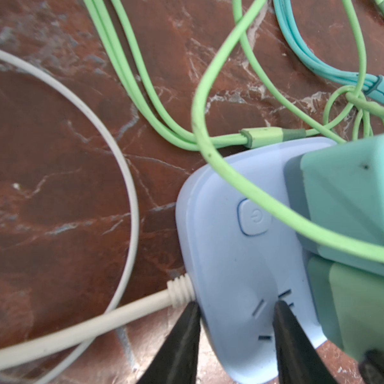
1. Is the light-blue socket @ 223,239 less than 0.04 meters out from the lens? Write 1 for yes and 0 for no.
0
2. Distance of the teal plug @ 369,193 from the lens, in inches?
Close to 2.2 inches.
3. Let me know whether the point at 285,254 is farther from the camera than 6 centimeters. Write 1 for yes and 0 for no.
1
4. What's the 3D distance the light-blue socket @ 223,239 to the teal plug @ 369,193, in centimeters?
My estimate is 5.4 centimeters.
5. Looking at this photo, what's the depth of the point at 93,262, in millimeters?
105 millimeters or so.
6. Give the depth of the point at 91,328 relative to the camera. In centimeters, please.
It's 9.7 centimeters away.
